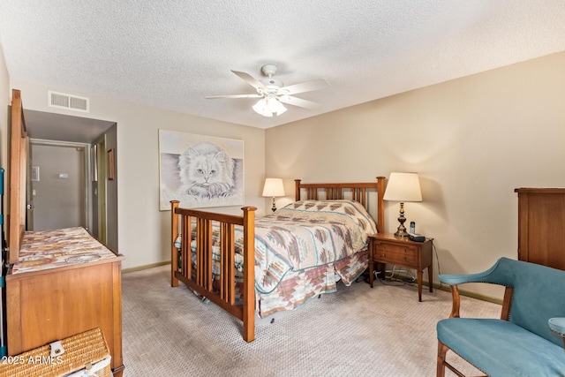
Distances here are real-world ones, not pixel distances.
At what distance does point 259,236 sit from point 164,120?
2726mm

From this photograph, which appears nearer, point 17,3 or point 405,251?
point 17,3

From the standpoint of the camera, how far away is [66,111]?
10.6ft

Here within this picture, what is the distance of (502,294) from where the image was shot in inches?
105

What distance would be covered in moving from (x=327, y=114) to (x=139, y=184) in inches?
119

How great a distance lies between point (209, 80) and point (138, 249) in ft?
8.31

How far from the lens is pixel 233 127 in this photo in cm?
491

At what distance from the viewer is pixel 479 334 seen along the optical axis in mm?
1341

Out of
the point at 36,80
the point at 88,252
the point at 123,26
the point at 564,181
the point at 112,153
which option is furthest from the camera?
the point at 112,153

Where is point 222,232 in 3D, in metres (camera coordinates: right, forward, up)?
(-0.50, 2.26, -0.37)

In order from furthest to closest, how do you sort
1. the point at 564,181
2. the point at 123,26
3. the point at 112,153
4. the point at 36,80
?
the point at 112,153 > the point at 36,80 > the point at 564,181 > the point at 123,26

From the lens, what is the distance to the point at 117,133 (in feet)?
11.9

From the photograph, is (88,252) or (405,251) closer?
(88,252)

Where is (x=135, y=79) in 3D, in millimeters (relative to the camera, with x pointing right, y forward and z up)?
(-1582, 2883, 1178)

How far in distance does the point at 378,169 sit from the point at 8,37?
3.89 m

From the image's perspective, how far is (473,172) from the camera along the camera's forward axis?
9.33 feet

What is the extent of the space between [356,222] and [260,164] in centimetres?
264

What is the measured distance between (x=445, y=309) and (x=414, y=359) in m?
1.01

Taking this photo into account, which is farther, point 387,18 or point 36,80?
point 36,80

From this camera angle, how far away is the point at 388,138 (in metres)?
3.53

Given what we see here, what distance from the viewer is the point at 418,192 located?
119 inches

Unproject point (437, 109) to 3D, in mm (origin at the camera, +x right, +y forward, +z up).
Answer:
(1783, 3082, 904)

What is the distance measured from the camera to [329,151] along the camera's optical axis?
4.24m
